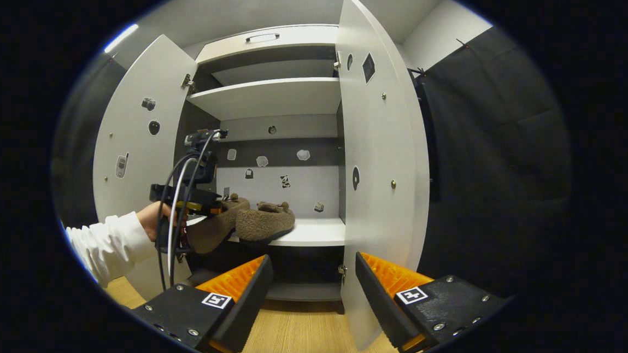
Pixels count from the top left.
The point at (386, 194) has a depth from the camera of 16 cm.
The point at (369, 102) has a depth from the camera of 20 cm.
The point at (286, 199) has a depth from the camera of 66 cm.
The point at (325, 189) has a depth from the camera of 66 cm.
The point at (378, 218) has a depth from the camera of 18 cm.
